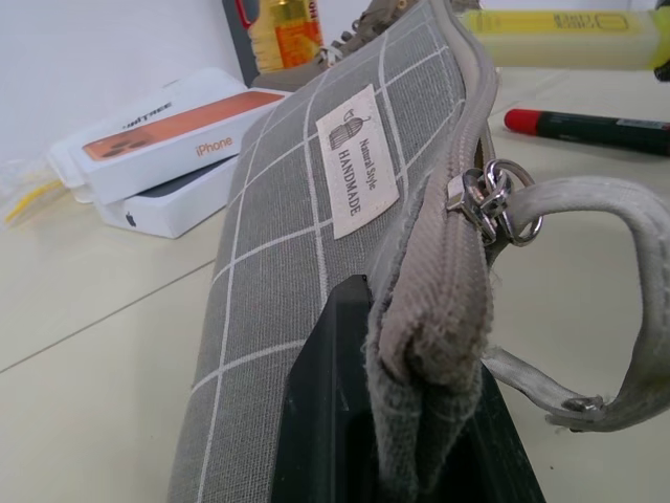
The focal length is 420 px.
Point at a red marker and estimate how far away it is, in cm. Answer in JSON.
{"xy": [592, 126], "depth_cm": 28.2}
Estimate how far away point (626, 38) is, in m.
0.175
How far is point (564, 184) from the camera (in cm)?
6.3
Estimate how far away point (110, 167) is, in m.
0.286
